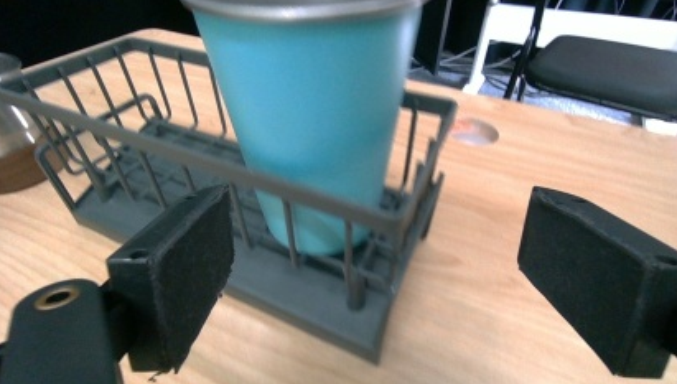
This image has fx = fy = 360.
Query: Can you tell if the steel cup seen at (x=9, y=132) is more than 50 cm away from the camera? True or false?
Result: false
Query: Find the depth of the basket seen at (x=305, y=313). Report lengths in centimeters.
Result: roughly 18.5 cm
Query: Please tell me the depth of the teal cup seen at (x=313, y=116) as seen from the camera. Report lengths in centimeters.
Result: roughly 11.5 cm
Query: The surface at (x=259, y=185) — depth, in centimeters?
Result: roughly 13.6 cm
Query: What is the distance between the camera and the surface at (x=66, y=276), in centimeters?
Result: roughly 22.1 cm
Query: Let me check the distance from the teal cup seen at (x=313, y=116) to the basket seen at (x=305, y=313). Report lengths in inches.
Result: roughly 4.4 in
